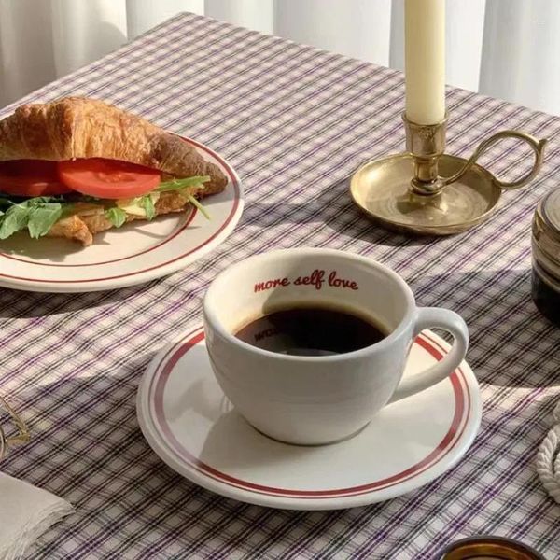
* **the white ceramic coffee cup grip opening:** 9 cm
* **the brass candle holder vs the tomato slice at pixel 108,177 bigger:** The brass candle holder
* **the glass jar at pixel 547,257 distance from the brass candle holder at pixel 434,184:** 15 cm
